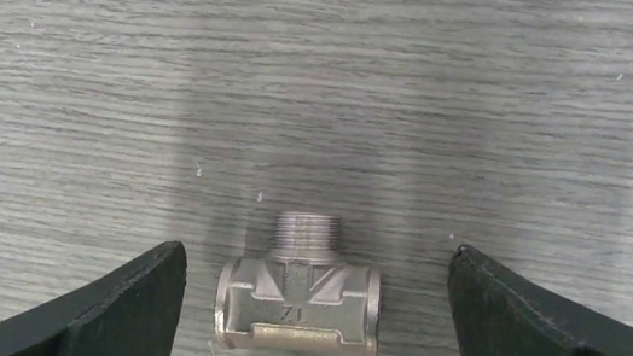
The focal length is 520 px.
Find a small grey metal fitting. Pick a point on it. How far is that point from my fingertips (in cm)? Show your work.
Where the fingertips would meet: at (312, 255), depth ≈ 14.9 cm
Small grey metal fitting: at (296, 297), depth ≈ 13.6 cm
Forward = object depth - fingertip depth = 13.6 - 14.9 = -1.3 cm
Right of the fingertips ≈ -0.4 cm
Down from the fingertips ≈ 0.9 cm
Distance = sqrt(forward^2 + right^2 + down^2) = sqrt((-1.3)^2 + (-0.4)^2 + 0.9^2) = 1.6 cm
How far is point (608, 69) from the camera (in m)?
0.145
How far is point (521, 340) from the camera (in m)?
0.094
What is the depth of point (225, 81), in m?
0.160
